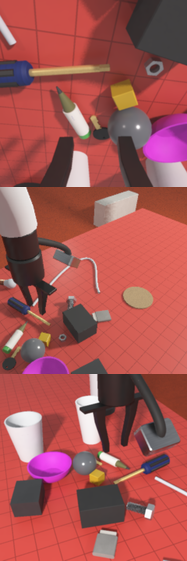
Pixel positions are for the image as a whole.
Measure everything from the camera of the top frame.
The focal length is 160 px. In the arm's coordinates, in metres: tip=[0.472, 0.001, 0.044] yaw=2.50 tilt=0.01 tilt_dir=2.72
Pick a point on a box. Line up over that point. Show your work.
Box: at (180, 31)
Going straight down, the gripper lands at: (94, 76)
Gap right in the picture ≈ 0.055 m
Gap up in the picture ≈ 0.063 m
Picture right, in the arm's axes = (cos(yaw), sin(yaw)) = (cos(2.50), sin(2.50)) = (-0.801, 0.598)
Picture up, in the arm's axes = (-sin(yaw), cos(yaw)) = (-0.598, -0.801)
Move = gap right × picture right + gap up × picture up = 0.055 × (-0.801, 0.598) + 0.063 × (-0.598, -0.801) = (-0.082, -0.018) m
Goal = tip + move = (0.472, 0.001) + (-0.082, -0.018) = (0.390, -0.017) m
Length of the move = √((-0.082)² + (-0.018)²) = 0.084 m
Lined up to begin with (within 0.02 m)? 0.084 ≥ 0.02, so no
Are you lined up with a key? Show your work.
Key: at (99, 130)
Going straight down, the gripper lands at: (94, 76)
Gap right in the picture ≈ 0.008 m
Gap up in the picture ≈ -0.090 m
Picture right, in the arm's axes = (cos(yaw), sin(yaw)) = (cos(2.50), sin(2.50)) = (-0.801, 0.598)
Picture up, in the arm's axes = (-sin(yaw), cos(yaw)) = (-0.598, -0.801)
Move = gap right × picture right + gap up × picture up = 0.008 × (-0.801, 0.598) + (-0.090) × (-0.598, -0.801) = (0.047, 0.077) m
Goal = tip + move = (0.472, 0.001) + (0.047, 0.077) = (0.519, 0.078) m
Length of the move = √(0.047² + 0.077²) = 0.090 m
Lined up (within 0.02 m)? 0.090 ≥ 0.02, so no
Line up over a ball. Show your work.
Ball: at (130, 126)
Going straight down, the gripper lands at: (94, 76)
Gap right in the picture ≈ 0.037 m
Gap up in the picture ≈ -0.036 m
Picture right, in the arm's axes = (cos(yaw), sin(yaw)) = (cos(2.50), sin(2.50)) = (-0.801, 0.598)
Picture up, in the arm's axes = (-sin(yaw), cos(yaw)) = (-0.598, -0.801)
Move = gap right × picture right + gap up × picture up = 0.037 × (-0.801, 0.598) + (-0.036) × (-0.598, -0.801) = (-0.008, 0.051) m
Goal = tip + move = (0.472, 0.001) + (-0.008, 0.051) = (0.464, 0.052) m
Length of the move = √((-0.008)² + 0.051²) = 0.052 m
Lined up to begin with (within 0.02 m)? 0.052 ≥ 0.02, so no
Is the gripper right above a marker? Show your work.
Marker: at (74, 115)
Going straight down, the gripper lands at: (94, 76)
Gap right in the picture ≈ -0.024 m
Gap up in the picture ≈ -0.043 m
Picture right, in the arm's axes = (cos(yaw), sin(yaw)) = (cos(2.50), sin(2.50)) = (-0.801, 0.598)
Picture up, in the arm's axes = (-sin(yaw), cos(yaw)) = (-0.598, -0.801)
Move = gap right × picture right + gap up × picture up = -0.024 × (-0.801, 0.598) + (-0.043) × (-0.598, -0.801) = (0.045, 0.020) m
Goal = tip + move = (0.472, 0.001) + (0.045, 0.020) = (0.517, 0.021) m
Length of the move = √(0.045² + 0.020²) = 0.049 m
Lined up (within 0.02 m)? 0.049 ≥ 0.02, so no
